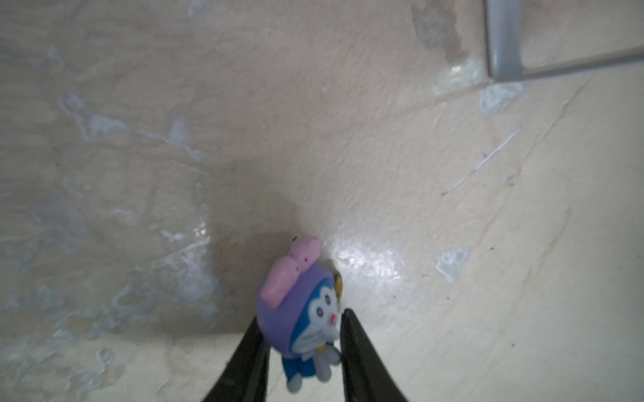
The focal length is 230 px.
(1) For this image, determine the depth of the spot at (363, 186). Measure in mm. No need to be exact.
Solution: 88
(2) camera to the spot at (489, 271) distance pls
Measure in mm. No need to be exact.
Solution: 110
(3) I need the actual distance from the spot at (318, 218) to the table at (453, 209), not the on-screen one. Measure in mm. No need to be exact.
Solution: 60
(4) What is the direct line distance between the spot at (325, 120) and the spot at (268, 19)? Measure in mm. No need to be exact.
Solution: 33
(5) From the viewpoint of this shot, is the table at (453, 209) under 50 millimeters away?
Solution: No
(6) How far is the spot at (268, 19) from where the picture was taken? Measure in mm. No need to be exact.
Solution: 69
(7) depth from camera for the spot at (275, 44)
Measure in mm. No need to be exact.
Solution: 71
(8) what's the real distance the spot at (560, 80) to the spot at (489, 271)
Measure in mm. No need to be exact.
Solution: 81
